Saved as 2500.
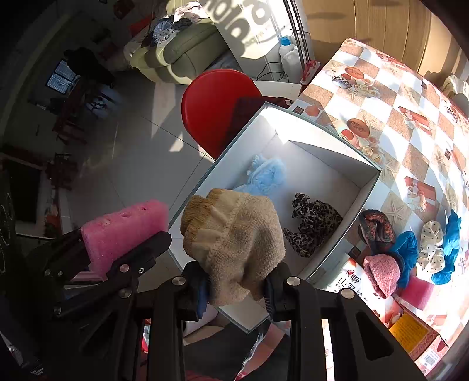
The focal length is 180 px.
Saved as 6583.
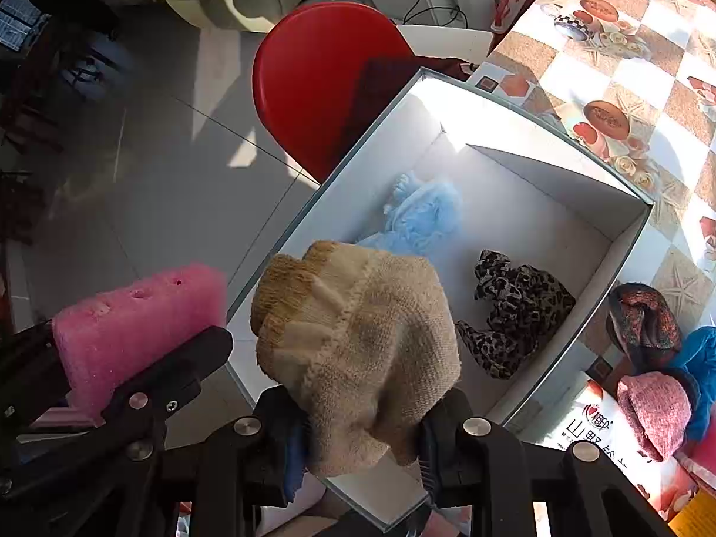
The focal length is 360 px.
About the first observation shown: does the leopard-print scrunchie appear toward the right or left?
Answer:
Right
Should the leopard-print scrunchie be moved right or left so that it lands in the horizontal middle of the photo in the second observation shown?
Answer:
Left
